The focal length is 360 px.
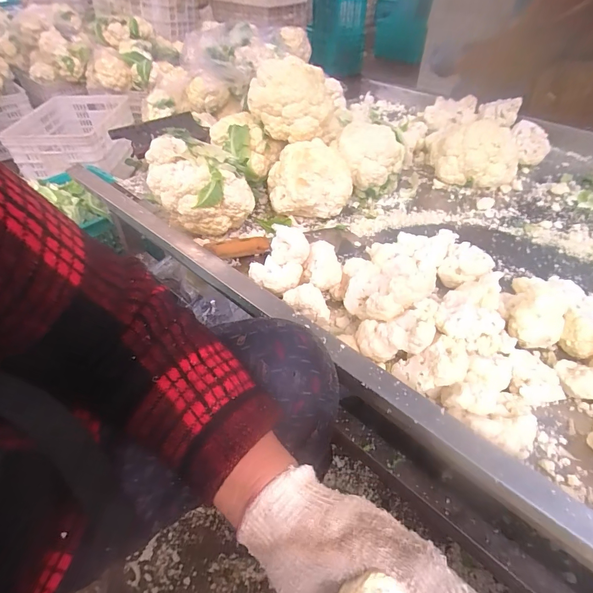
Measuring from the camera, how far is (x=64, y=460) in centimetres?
26.0

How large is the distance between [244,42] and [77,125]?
906mm

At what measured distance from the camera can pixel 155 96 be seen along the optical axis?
1.433m

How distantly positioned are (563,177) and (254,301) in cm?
87.5

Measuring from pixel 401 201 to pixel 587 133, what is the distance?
58.5 centimetres

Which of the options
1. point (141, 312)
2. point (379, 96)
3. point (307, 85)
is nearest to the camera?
point (141, 312)

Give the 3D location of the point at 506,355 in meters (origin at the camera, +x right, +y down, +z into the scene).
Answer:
(0.275, 0.078, 0.463)

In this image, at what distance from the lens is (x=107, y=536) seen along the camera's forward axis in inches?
13.21

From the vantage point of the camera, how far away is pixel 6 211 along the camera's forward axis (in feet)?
0.641

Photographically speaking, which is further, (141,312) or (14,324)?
(141,312)

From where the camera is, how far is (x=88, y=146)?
4.767 ft

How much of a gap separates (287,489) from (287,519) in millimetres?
18

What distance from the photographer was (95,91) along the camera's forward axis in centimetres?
180.2

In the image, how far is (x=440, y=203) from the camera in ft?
2.656

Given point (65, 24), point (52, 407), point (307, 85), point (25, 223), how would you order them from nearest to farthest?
point (25, 223), point (52, 407), point (307, 85), point (65, 24)

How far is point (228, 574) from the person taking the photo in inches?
24.55

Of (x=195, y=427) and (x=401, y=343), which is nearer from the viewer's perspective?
(x=195, y=427)

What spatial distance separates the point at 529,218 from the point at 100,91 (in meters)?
1.893

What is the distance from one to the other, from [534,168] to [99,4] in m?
2.385

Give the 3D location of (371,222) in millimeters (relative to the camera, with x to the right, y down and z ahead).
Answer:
(154, -149, 743)

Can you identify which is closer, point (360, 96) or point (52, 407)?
point (52, 407)

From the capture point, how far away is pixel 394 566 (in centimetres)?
18.9

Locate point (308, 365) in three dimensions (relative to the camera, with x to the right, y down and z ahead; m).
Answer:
(0.012, 0.069, 0.354)
